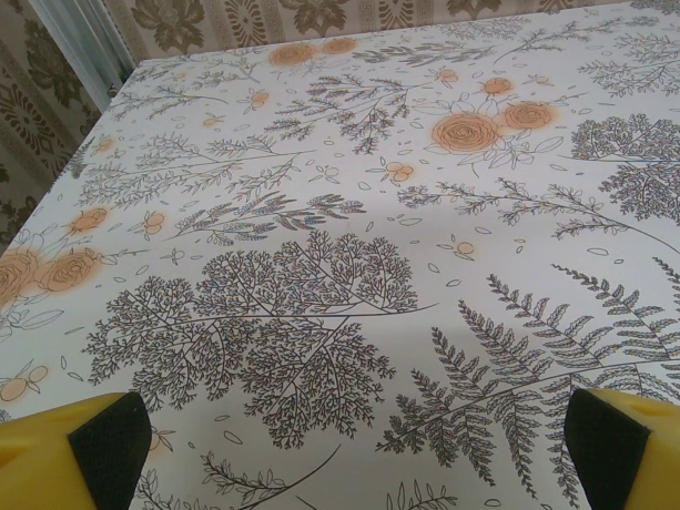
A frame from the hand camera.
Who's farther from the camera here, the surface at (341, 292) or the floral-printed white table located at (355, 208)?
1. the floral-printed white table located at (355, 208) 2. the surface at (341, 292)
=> 1
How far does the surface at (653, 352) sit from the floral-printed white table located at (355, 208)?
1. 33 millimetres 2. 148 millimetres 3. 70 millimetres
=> 2
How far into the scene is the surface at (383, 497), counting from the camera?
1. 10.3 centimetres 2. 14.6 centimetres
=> 2
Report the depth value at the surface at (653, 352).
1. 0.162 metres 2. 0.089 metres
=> 1
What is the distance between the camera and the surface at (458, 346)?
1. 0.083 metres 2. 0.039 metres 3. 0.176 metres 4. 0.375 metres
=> 3
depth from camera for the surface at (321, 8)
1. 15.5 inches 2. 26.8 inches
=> 1
